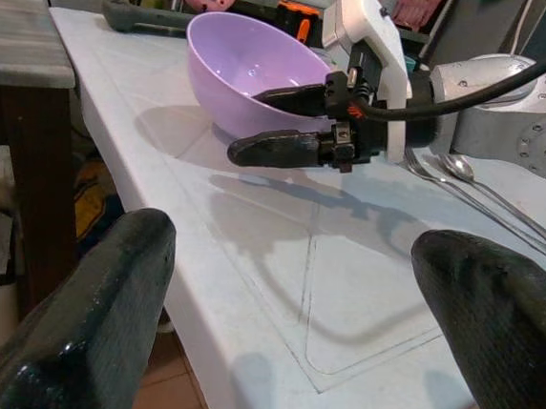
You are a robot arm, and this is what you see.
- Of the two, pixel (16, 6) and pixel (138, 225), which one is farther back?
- pixel (16, 6)
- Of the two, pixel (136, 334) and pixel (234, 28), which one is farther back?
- pixel (234, 28)
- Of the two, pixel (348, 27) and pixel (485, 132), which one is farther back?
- pixel (485, 132)
